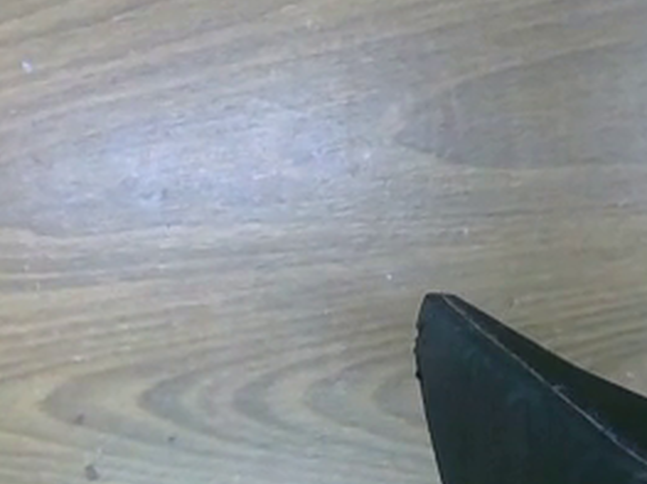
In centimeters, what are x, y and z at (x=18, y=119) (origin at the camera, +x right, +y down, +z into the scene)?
(-9.7, -3.9, 29.5)

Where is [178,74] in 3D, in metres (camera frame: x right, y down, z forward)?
(-0.043, -0.049, 0.279)

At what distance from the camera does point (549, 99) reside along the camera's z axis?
0.251 m

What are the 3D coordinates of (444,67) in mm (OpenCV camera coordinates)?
(31, -46, 258)

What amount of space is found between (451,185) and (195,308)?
0.265ft

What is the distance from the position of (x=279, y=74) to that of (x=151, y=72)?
0.131ft

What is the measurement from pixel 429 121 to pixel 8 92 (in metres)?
0.133

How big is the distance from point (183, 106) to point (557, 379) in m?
0.189

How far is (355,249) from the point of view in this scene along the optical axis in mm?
266

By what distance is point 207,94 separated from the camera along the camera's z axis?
27.7cm

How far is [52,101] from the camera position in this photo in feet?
0.956

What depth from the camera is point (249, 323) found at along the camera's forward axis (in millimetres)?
276

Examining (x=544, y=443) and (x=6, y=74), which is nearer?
(x=544, y=443)

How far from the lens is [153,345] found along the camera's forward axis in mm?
285

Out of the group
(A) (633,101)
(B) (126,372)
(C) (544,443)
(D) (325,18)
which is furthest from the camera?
(B) (126,372)

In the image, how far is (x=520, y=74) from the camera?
0.252 metres

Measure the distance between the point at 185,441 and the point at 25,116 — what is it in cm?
11.2

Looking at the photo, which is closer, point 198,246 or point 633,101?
point 633,101

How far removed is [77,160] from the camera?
0.950 ft

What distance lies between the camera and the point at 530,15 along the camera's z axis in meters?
0.251

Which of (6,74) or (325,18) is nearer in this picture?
(325,18)

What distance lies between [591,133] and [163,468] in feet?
0.496

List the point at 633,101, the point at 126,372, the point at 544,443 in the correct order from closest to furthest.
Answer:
the point at 544,443 → the point at 633,101 → the point at 126,372
